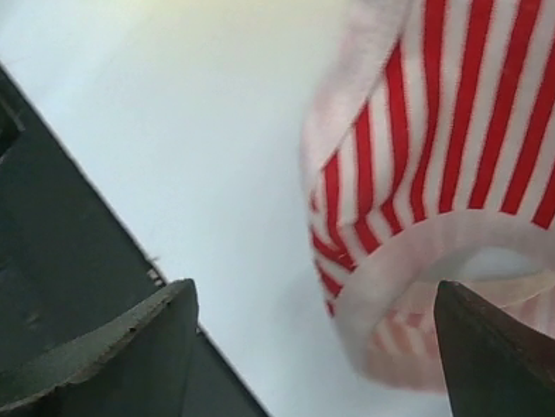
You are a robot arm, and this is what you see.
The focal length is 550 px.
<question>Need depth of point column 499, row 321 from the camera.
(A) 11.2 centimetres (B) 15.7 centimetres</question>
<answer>A</answer>
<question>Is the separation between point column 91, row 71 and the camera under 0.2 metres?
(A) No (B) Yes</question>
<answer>A</answer>
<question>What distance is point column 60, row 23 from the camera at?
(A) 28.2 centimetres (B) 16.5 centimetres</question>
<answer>A</answer>
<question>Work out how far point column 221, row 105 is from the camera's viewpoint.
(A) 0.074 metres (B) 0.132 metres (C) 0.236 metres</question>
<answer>C</answer>
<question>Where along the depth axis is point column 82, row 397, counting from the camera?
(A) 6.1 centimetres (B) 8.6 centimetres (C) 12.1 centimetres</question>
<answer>B</answer>
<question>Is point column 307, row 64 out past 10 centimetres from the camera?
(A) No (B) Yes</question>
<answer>B</answer>
